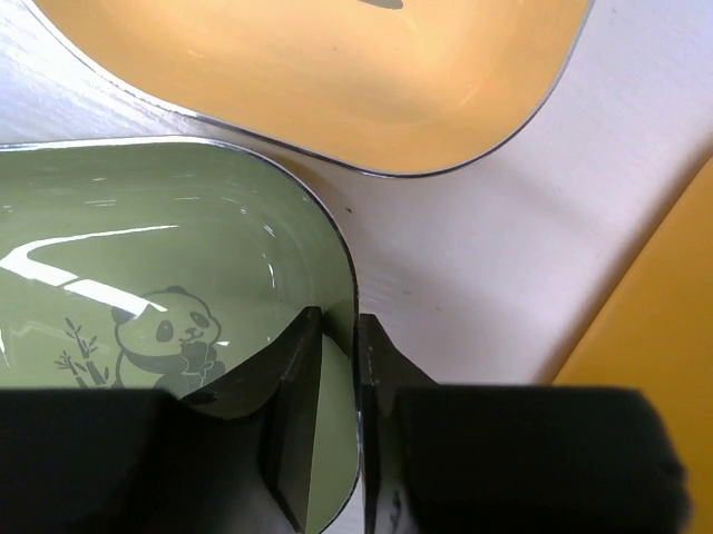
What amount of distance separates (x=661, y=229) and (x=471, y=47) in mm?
104

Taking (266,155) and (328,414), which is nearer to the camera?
(266,155)

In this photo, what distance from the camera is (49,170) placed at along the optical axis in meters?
0.131

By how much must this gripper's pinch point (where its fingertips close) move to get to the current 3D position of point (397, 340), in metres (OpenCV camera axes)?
(0.022, 0.011, 0.026)

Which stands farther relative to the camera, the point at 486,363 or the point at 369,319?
the point at 486,363

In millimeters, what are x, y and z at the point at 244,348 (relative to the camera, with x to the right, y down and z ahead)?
(-40, 28, 158)

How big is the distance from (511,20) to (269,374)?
0.132m

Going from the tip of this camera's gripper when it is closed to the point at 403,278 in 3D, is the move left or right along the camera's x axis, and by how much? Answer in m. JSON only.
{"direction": "right", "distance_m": 0.024}

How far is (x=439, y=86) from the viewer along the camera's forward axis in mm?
142

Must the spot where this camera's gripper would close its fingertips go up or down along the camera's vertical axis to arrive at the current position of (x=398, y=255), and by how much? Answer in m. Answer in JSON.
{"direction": "up", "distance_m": 0.023}

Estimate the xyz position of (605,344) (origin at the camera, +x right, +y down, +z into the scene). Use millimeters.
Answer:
(97, 29, 170)

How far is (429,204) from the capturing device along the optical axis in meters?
0.160

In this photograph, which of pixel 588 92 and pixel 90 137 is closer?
pixel 90 137

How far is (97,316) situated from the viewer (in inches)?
5.71

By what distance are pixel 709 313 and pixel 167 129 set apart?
180mm

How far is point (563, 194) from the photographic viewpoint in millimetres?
171

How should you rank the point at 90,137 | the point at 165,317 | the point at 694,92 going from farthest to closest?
the point at 694,92 > the point at 165,317 > the point at 90,137

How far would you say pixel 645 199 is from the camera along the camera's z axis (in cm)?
18.1

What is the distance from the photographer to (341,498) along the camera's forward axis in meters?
0.178

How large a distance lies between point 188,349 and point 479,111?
128mm

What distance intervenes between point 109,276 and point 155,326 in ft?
0.073

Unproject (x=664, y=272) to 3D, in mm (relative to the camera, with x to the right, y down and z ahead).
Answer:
(113, 0, 159)

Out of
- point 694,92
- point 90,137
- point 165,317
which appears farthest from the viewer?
point 694,92

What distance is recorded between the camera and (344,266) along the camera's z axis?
155 mm

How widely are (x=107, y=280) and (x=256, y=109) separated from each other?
2.92 inches

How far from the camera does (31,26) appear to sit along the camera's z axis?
11.8 centimetres

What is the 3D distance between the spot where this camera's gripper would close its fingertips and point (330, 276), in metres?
0.016
